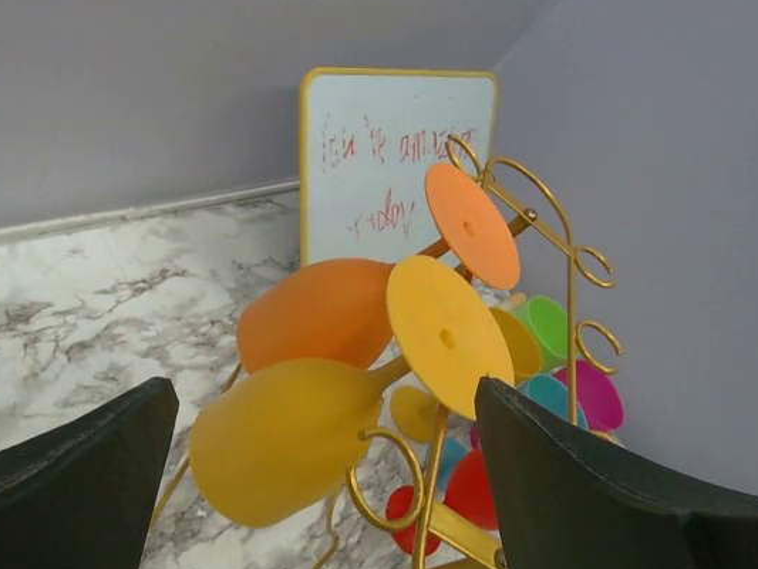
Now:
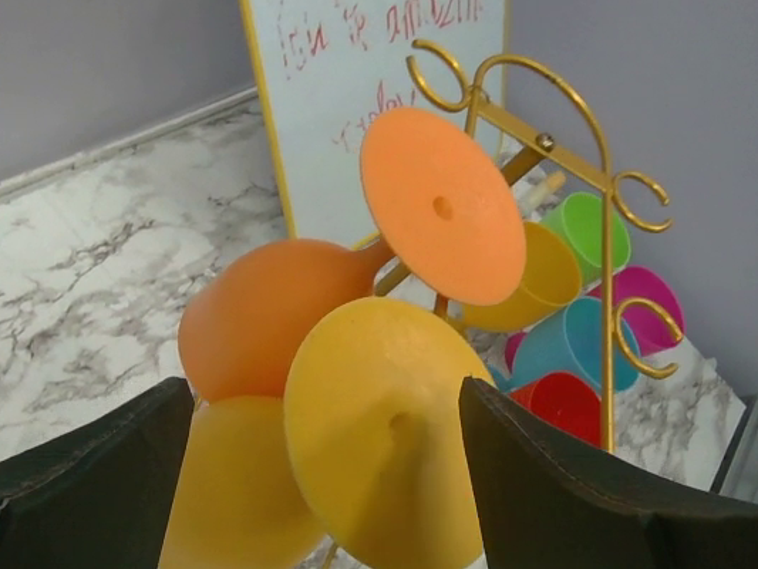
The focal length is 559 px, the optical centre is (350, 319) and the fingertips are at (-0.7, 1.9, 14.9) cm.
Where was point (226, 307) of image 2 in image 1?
[283, 306]
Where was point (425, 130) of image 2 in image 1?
[457, 182]
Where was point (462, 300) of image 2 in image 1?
[479, 280]
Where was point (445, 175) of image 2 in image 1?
[469, 210]
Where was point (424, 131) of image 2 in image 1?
[456, 182]
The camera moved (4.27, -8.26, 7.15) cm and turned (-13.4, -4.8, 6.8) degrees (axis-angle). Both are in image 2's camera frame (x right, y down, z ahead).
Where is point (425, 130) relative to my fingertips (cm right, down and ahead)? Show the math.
Same point in image 1: (457, 182)
Lens distortion: small
With the camera's turn undone = (457, 182) rotated by (13.4, 4.8, -6.8) degrees = (492, 11)
Disparity in y = 11 - 130 = -119 px
Pixels from centre = 11 - 319 = -308 px
Depth = (focal length × move down - pixels from centre × move ahead) / disparity = (559 × (-8.26) - (-308) × 7.15) / (-119) = (-4617.34 - (-2202.2)) / (-119) = -2415.14 / (-119) = 20.3 cm
Right of the camera = (x - centre x) × depth / focal length = (425 - 350) × 20.3 / 559 = 2.7 cm
Down from the camera = (y - centre y) × depth / focal length = (130 - 319) × 20.3 / 559 = -6.9 cm
From the fingertips = (right, down, depth) - fingertips = (2.7, -6.9, 20.3) - (-0.7, 1.9, 14.9) = (3.4, -8.8, 5.4) cm
Is that point where the fingertips would close? no
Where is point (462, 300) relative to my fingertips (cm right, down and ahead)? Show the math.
Same point in image 1: (479, 280)
Lens distortion: small
With the camera's turn undone = (479, 280) rotated by (13.4, 4.8, -6.8) degrees = (523, 122)
Disparity in y = 122 - 300 = -178 px
Pixels from centre = 122 - 319 = -197 px
Depth = (focal length × move down - pixels from centre × move ahead) / disparity = (559 × (-8.26) - (-197) × 7.15) / (-178) = (-4617.34 - (-1408.55)) / (-178) = -3208.79 / (-178) = 18.0 cm
Right of the camera = (x - centre x) × depth / focal length = (462 - 350) × 18.0 / 559 = 3.6 cm
Down from the camera = (y - centre y) × depth / focal length = (300 - 319) × 18.0 / 559 = -0.6 cm
From the fingertips = (right, down, depth) - fingertips = (3.6, -0.6, 18.0) - (-0.7, 1.9, 14.9) = (4.3, -2.5, 3.1) cm
Is that point where the fingertips would close? no
